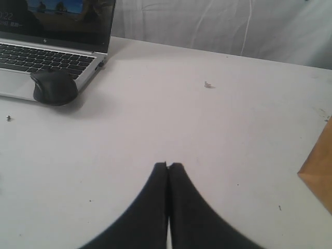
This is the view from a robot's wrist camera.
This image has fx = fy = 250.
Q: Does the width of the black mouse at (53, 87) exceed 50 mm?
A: yes
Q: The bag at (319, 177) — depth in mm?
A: 340
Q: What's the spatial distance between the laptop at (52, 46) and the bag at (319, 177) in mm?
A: 587
